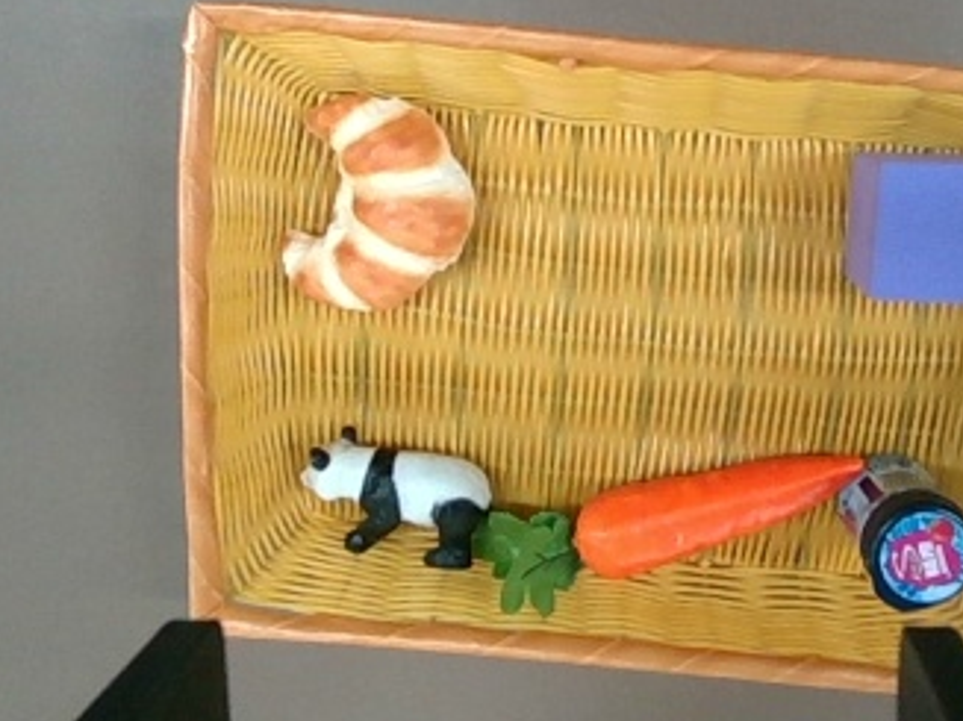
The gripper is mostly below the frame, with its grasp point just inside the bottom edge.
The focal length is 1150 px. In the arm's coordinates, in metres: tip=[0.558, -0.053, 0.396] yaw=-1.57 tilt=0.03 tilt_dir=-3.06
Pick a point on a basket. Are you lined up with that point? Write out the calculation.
Basket: at (646, 310)
Where the gripper would land: (611, 296)
Error right in the image ≈ 0.017 m
Error up in the image ≈ -0.007 m
Image right, in the arm's axes = (cos(yaw), sin(yaw)) = (cos(-1.57), sin(-1.57)) = (0.001, -1.000)
Image up, in the arm's axes = (-sin(yaw), cos(yaw)) = (1.000, 0.001)
Move = error right × image right + error up × image up = 0.017 × (0.001, -1.000) + (-0.007) × (1.000, 0.001) = (-0.007, -0.017) m
New position = tip + move = (0.558, -0.053) + (-0.007, -0.017) = (0.551, -0.070) m
Length of the move = √((-0.007)² + (-0.017)²) = 0.018 m
Lined up (within 0.02 m)? 0.018 < 0.02, so yes
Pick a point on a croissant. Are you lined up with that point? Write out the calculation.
Croissant: at (404, 192)
Where the gripper would land: (611, 296)
Error right in the image ≈ -0.088 m
Error up in the image ≈ 0.054 m
Image right, in the arm's axes = (cos(yaw), sin(yaw)) = (cos(-1.57), sin(-1.57)) = (0.001, -1.000)
Image up, in the arm's axes = (-sin(yaw), cos(yaw)) = (1.000, 0.001)
Move = error right × image right + error up × image up = -0.088 × (0.001, -1.000) + 0.054 × (1.000, 0.001) = (0.054, 0.088) m
New position = tip + move = (0.558, -0.053) + (0.054, 0.088) = (0.612, 0.035) m
Length of the move = √(0.054² + 0.088²) = 0.103 m
Lined up (within 0.02 m)? 0.103 ≥ 0.02, so no
